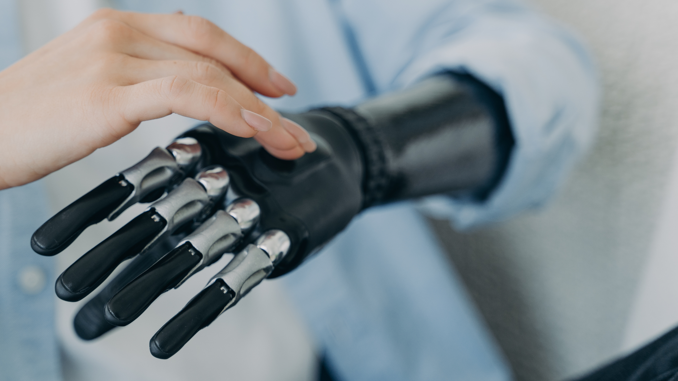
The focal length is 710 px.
- Checking: how far is the robotic hand at x=270, y=201 from the black robotic finger at x=144, y=232 (cm)?
- The 3D distance between the robotic hand at x=270, y=201 and the black robotic finger at x=144, y=232 comes to 5.8 cm.
- Quick one: depth of the robotic hand at x=270, y=201 (cm)?
- The robotic hand at x=270, y=201 lies at roughly 31.2 cm from the camera.
